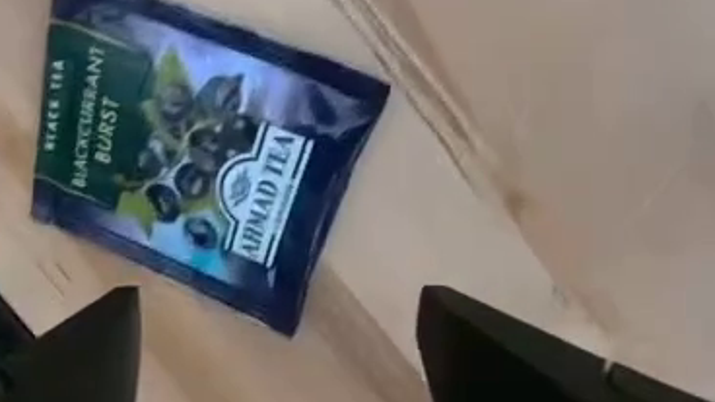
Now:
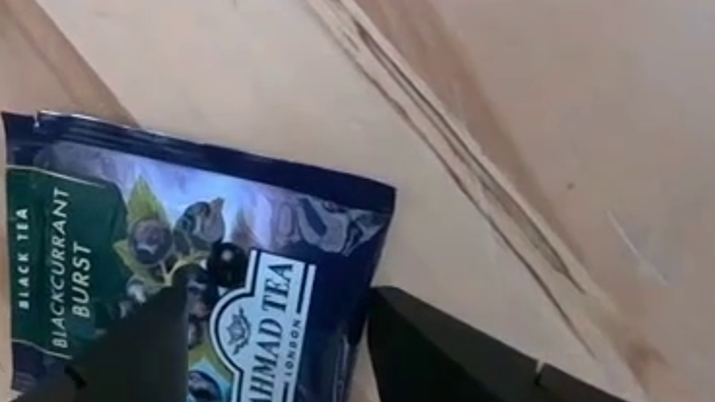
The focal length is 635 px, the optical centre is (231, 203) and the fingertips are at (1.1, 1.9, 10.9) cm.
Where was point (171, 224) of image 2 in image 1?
[195, 91]
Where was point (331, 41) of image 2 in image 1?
out of view
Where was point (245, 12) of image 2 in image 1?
out of view
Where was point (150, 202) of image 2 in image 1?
[178, 70]
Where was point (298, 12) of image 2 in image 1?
out of view
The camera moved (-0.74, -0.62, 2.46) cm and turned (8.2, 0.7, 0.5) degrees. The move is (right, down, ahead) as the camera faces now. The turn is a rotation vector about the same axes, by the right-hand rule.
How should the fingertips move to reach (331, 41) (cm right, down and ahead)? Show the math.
In image 1: out of view, so can't triangulate
Estimated depth ~ 9.2 cm
Right of the camera = (x - centre x) * depth / focal length = (331 - 231) * 9.2 / 635 = 1.4 cm
Down from the camera = (y - centre y) * depth / focal length = (41 - 203) * 9.2 / 635 = -2.3 cm
Offset = (right, down, depth) - fingertips = (1.4, -2.3, 9.2) - (1.1, 1.9, 10.9) = (0.3, -4.2, -1.7) cm
Is that point where the fingertips would close? no
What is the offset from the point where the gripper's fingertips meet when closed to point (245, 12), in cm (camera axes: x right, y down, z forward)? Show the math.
In image 1: out of view, so can't triangulate
Estimated depth ~ 9.5 cm
Right of the camera = (x - centre x) * depth / focal length = (245 - 231) * 9.5 / 635 = 0.2 cm
Down from the camera = (y - centre y) * depth / focal length = (12 - 203) * 9.5 / 635 = -2.9 cm
Offset = (right, down, depth) - fingertips = (0.2, -2.9, 9.5) - (1.1, 1.9, 10.9) = (-0.9, -4.8, -1.4) cm
Is that point where the fingertips would close? no
